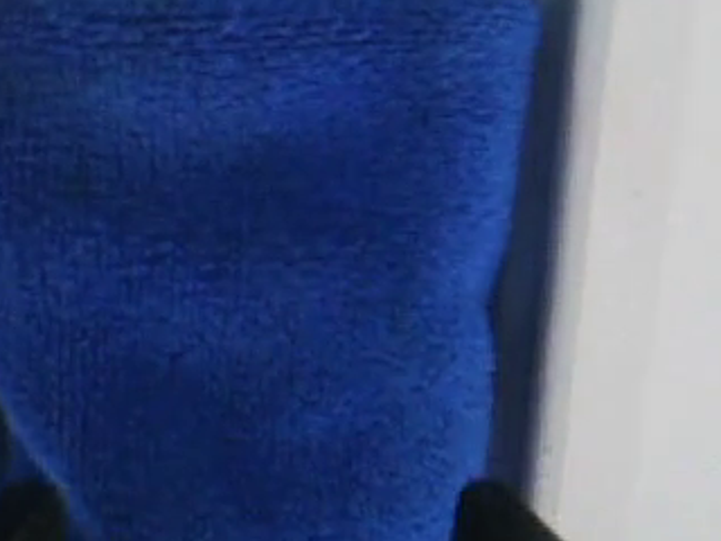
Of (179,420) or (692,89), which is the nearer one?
(179,420)

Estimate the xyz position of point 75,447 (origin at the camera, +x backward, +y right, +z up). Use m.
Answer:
(-0.128, -0.033, -0.021)

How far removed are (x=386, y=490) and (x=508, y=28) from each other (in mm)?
57

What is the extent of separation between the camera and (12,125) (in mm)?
117

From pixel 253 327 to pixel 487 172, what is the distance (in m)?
0.033

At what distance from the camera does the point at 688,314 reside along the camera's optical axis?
0.194 metres

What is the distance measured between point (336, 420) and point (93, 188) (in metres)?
0.040

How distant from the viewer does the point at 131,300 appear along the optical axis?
0.124 m

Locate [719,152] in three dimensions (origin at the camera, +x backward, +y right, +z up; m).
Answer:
(-0.187, 0.058, 0.019)

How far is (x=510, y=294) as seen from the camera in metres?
0.171

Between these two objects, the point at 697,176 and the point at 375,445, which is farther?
the point at 697,176

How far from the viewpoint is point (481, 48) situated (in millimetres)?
127

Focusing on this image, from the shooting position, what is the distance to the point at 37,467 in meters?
0.132

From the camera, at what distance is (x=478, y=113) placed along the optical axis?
0.425 ft

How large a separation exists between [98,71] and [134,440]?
0.143 ft

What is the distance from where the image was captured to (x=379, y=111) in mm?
126

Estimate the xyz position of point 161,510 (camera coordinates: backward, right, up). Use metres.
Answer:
(-0.131, -0.024, -0.029)

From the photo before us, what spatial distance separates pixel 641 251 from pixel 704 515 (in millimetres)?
54

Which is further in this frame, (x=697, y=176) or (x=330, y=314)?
(x=697, y=176)

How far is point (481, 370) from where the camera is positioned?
0.465ft

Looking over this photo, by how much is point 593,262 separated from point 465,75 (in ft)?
0.212
